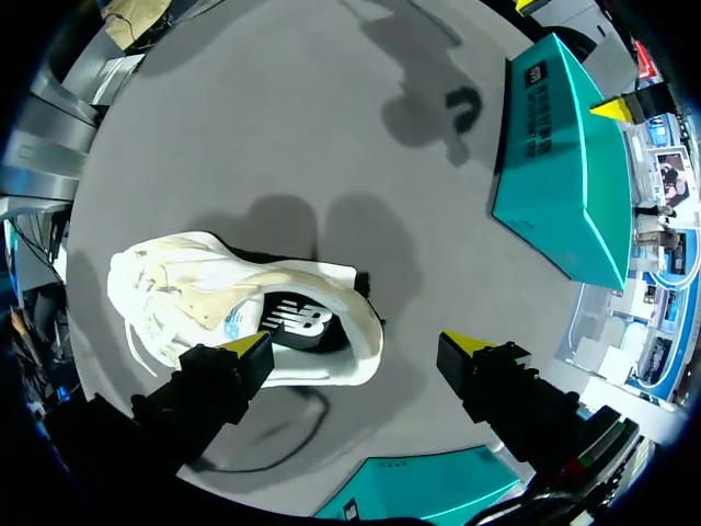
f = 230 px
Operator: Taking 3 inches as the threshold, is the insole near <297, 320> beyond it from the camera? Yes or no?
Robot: Yes.
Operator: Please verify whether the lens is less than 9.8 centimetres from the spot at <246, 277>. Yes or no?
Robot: No.
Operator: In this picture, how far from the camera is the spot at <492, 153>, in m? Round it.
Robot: I'd estimate 0.26 metres.
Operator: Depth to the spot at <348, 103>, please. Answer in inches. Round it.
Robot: It's roughly 9 inches from the lens.
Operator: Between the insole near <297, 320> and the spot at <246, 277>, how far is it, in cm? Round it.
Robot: Best guess: 7 centimetres.
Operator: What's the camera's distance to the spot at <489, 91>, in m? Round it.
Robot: That's 0.26 metres.
